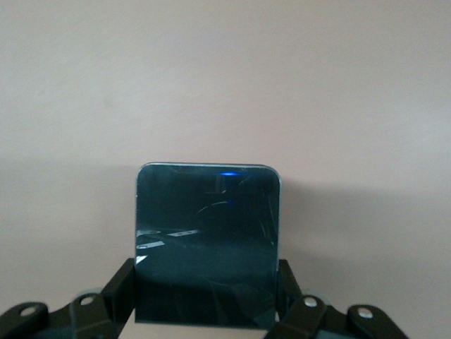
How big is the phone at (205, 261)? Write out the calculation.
Real span ≈ 8.0 cm
Endpoints: (204, 324), (209, 163)
Span in the image = √((209 − 204)² + (324 − 163)²) = 161 px
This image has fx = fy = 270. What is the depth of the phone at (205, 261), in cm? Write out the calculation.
Distance from the camera = focal length × real span ÷ span in the image = 270 × 8.0 ÷ 161 = 13.4 cm
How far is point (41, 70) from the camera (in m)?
0.20
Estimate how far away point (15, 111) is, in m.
0.20
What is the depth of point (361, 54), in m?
0.20
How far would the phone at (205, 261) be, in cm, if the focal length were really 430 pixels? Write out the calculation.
Distance from the camera = focal length × real span ÷ span in the image = 430 × 8.0 ÷ 161 = 21.4 cm
